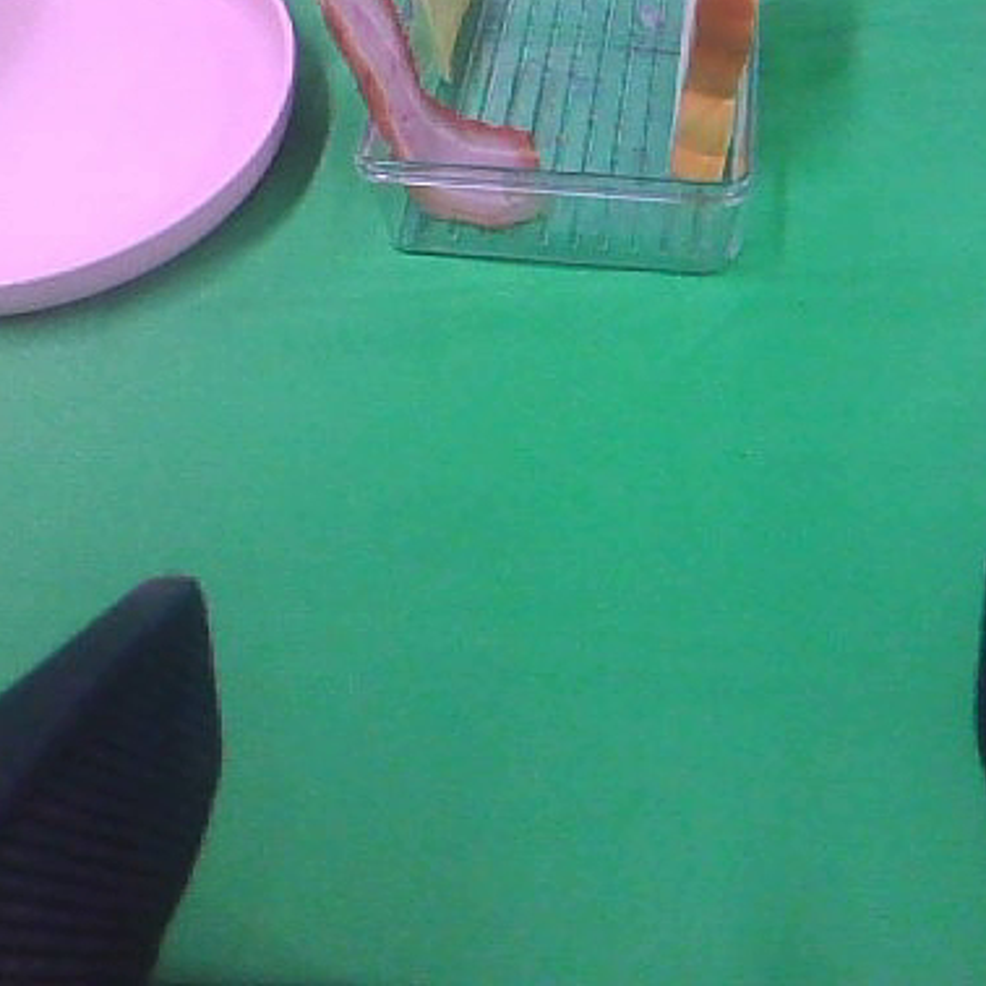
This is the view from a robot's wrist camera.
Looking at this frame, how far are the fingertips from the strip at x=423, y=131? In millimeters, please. 351
